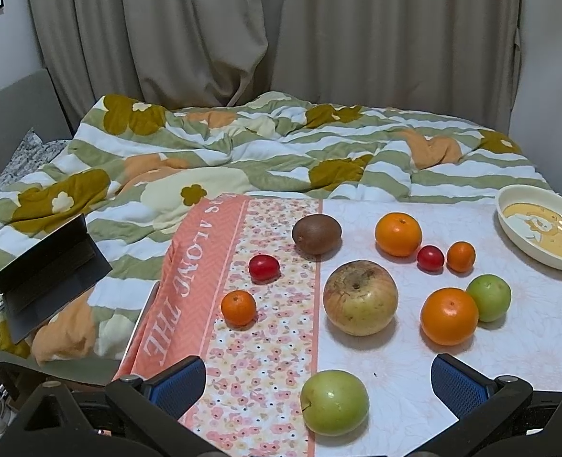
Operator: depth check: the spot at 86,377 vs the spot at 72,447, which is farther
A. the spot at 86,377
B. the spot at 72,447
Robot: A
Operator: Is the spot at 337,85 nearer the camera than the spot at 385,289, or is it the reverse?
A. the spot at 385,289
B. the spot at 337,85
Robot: A
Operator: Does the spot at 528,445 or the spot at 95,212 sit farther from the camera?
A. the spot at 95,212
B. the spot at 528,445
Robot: A
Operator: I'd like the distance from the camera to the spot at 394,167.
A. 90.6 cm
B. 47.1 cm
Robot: A
